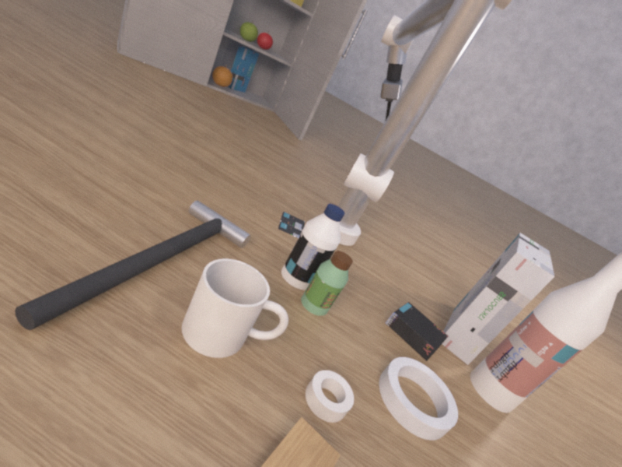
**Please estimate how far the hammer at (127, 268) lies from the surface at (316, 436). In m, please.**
Approximately 0.277 m.

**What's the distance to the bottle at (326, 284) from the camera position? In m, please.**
Approximately 0.515 m.

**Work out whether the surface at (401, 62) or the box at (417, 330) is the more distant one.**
The surface at (401, 62).

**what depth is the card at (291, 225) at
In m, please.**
Approximately 0.748 m.

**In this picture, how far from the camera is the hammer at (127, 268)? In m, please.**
Approximately 0.416 m.

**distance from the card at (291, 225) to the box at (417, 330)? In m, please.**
Approximately 0.323 m.

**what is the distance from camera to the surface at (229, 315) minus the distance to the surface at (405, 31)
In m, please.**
Approximately -0.500 m.

